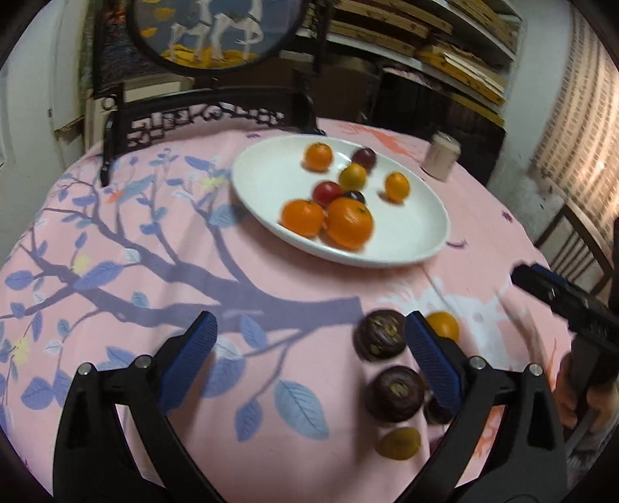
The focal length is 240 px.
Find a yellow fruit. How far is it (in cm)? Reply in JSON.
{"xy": [353, 177], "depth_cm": 27.2}
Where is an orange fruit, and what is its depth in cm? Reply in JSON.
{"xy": [349, 222], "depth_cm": 19.7}
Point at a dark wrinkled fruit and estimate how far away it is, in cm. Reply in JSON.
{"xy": [394, 397], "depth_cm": 11.8}
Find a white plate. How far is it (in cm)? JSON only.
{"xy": [269, 177], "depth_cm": 28.1}
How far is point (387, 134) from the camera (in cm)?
57.5
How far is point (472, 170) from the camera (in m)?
1.242
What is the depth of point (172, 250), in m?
0.184
